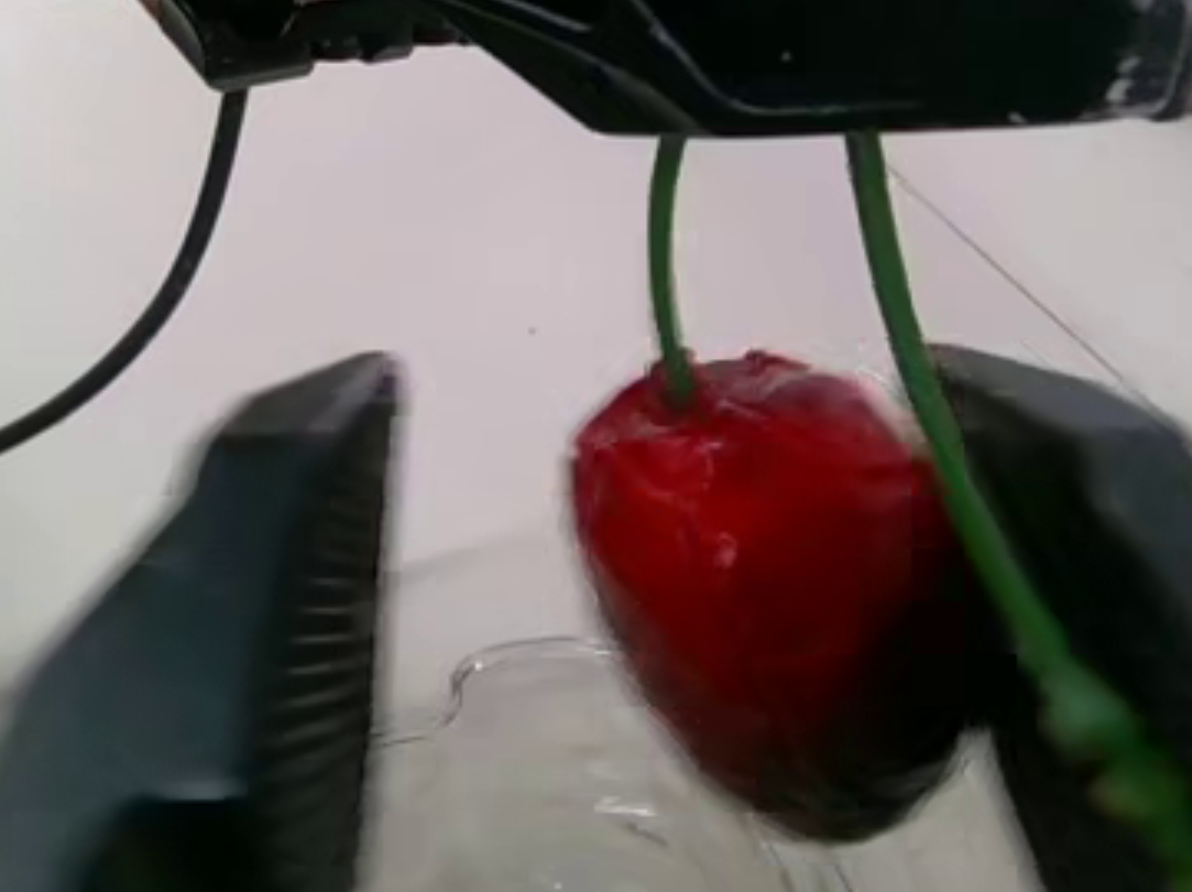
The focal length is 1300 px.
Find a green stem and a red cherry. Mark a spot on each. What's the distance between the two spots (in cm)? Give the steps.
Green stem: at (678, 368), depth: about 8.3 cm
Red cherry: at (764, 533), depth: about 7.3 cm
Offset in the image plane: about 1.0 cm
Depth offset = 8.3 - 7.3 = 1.0 cm
Total distance = sqrt(offset in the image plane^2 + depth offset^2) = sqrt(1.0^2 + 1.0^2) = 1.4 cm
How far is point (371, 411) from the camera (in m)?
0.096
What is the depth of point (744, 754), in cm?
7.5
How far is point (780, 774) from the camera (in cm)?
7.5
